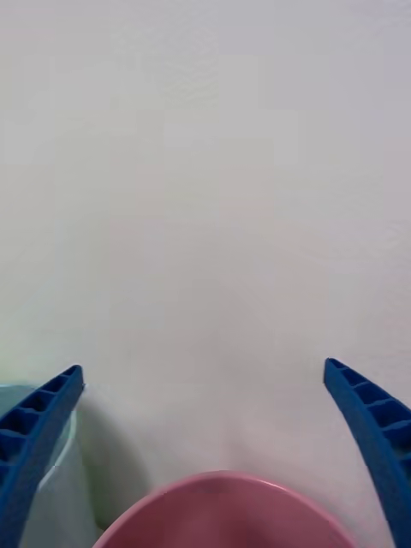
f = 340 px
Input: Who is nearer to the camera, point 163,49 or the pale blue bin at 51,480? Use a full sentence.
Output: When point 163,49 and the pale blue bin at 51,480 are compared by distance to the camera, the closer is point 163,49.
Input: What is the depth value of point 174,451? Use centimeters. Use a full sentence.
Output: The camera is separated from point 174,451 by 29.6 cm.
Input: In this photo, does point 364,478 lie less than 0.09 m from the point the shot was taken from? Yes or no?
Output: No
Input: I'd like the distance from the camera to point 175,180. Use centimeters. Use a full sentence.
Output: From the lens, point 175,180 is about 21.9 cm away.
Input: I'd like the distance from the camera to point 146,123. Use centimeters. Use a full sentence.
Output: The z-distance from the camera to point 146,123 is 21.9 cm.
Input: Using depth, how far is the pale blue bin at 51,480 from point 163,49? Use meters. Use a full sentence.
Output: The distance separating the pale blue bin at 51,480 and point 163,49 is roughly 0.304 m.
